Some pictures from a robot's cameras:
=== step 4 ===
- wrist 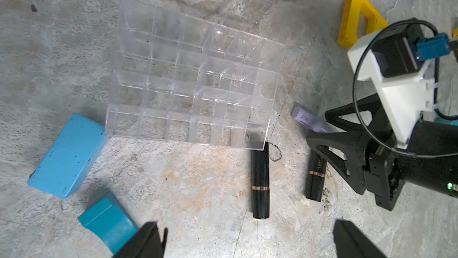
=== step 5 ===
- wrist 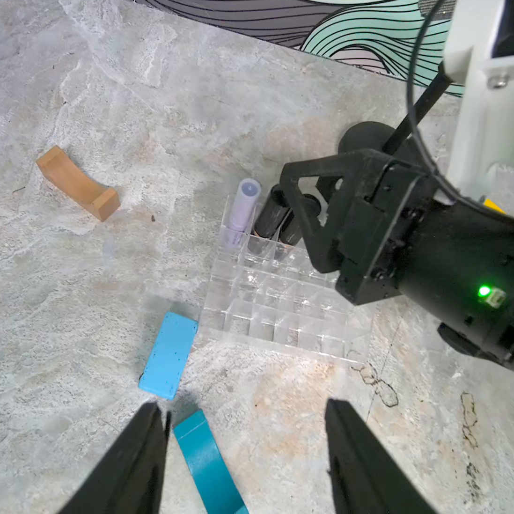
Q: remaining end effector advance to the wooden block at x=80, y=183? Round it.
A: 23 cm
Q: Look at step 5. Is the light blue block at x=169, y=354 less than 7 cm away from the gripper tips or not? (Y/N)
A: N
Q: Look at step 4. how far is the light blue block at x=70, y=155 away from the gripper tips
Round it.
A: 16 cm
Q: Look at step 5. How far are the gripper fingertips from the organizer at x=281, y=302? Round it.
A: 22 cm
